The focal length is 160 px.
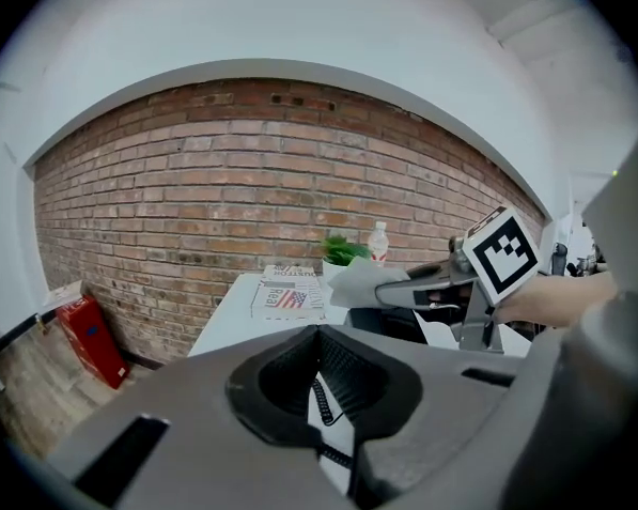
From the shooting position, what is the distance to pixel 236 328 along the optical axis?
11.83 inches

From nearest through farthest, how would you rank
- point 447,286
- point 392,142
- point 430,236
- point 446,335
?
point 447,286, point 446,335, point 392,142, point 430,236

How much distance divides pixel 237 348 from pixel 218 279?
0.59m

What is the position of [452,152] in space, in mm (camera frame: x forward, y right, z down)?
(561, 646, -483)

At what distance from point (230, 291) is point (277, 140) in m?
0.50

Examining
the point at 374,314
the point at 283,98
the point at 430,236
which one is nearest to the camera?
the point at 374,314

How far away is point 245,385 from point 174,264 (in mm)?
708

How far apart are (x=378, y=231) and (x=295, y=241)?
0.28 metres

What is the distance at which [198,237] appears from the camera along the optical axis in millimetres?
496

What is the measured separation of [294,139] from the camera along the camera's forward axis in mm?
463

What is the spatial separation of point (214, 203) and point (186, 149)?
23.5cm

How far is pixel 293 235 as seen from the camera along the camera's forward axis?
1.817ft

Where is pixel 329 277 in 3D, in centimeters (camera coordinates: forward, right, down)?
(48.0, 3.2, 6.7)

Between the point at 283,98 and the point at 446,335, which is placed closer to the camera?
the point at 446,335

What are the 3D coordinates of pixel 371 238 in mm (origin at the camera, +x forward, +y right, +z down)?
(508, 170, -51)

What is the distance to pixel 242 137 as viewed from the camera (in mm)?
430

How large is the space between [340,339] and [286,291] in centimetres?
33.8

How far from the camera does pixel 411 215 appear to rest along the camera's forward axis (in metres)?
0.61

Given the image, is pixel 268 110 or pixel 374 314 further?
pixel 268 110

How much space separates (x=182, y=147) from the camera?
394mm

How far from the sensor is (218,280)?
551 millimetres

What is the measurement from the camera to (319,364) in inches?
3.90

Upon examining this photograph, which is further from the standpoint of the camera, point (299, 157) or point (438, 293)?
point (299, 157)
